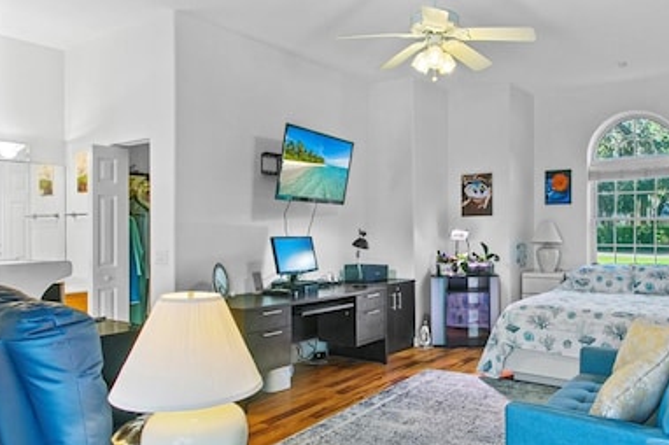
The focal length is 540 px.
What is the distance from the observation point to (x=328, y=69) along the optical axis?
5533mm

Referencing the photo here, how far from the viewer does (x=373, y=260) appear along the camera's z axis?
19.4 feet

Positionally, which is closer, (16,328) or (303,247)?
(16,328)

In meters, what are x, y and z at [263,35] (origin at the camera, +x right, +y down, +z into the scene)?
(-0.57, -1.55, 4.68)

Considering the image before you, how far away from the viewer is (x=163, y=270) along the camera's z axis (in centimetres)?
425

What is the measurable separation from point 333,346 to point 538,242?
2.70 meters

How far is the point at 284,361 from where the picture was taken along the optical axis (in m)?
4.12

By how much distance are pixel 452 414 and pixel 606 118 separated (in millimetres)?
4076

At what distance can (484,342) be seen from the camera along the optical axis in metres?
5.59

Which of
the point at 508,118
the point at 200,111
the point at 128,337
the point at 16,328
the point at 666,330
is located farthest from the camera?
the point at 508,118

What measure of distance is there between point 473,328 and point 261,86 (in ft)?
10.7

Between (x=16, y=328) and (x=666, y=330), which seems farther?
(x=666, y=330)

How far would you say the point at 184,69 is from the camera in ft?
14.1

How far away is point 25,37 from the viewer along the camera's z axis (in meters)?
4.81

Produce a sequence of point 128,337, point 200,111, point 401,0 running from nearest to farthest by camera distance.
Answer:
point 128,337
point 401,0
point 200,111

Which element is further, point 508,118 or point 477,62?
point 508,118

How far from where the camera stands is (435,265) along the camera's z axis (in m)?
6.01

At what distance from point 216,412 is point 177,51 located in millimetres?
3419

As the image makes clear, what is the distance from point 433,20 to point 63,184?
365cm

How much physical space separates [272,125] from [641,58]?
139 inches

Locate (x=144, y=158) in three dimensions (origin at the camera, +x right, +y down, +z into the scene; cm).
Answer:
(-167, -57, 516)

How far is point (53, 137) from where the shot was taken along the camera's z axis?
5.06 m

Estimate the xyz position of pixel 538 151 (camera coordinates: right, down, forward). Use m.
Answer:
(2.48, -0.86, 6.33)
